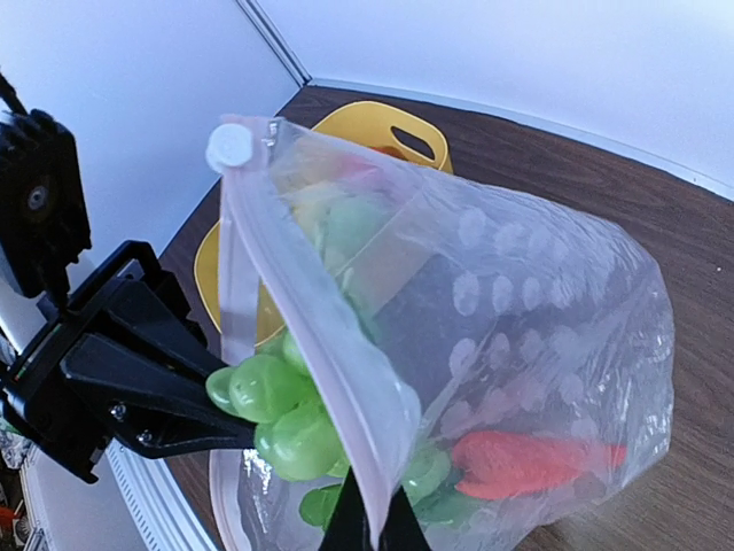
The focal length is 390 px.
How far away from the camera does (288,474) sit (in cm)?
10.2

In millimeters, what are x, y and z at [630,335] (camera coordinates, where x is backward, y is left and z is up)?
(-298, -234, -57)

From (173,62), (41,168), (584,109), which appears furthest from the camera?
(173,62)

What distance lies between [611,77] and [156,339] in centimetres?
49.1

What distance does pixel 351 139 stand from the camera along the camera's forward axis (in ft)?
1.67

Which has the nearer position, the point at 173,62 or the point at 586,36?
the point at 586,36

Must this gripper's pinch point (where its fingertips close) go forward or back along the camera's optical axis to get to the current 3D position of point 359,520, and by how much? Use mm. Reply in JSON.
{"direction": "back", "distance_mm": 26}

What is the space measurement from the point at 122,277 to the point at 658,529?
0.43 meters

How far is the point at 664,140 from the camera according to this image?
362mm

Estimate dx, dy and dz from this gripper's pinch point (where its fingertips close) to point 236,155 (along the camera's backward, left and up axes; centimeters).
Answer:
(-2.6, 4.6, 9.3)

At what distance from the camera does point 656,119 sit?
349mm

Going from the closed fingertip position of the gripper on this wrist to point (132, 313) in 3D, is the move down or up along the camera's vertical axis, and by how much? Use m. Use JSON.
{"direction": "up", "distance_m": 0.040}

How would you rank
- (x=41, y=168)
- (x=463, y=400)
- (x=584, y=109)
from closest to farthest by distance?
1. (x=41, y=168)
2. (x=463, y=400)
3. (x=584, y=109)

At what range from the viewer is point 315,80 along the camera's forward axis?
0.80 m

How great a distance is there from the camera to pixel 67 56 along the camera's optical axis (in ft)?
1.57

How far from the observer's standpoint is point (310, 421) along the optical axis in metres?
0.11

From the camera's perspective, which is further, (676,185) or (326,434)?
(676,185)

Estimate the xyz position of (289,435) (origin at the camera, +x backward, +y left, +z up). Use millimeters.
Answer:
(-103, 24, -46)

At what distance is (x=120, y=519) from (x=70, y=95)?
75.4 cm

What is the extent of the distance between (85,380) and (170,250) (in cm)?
70.3

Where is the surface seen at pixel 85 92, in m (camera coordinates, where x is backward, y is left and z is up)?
(-0.537, 0.539, 0.339)

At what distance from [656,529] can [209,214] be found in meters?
0.83

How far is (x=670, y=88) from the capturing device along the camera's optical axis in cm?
30.4

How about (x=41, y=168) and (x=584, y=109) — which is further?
(x=584, y=109)

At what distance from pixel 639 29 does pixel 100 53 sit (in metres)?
0.84

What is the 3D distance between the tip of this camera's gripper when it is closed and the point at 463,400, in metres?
0.17

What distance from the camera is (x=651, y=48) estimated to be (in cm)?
28.5
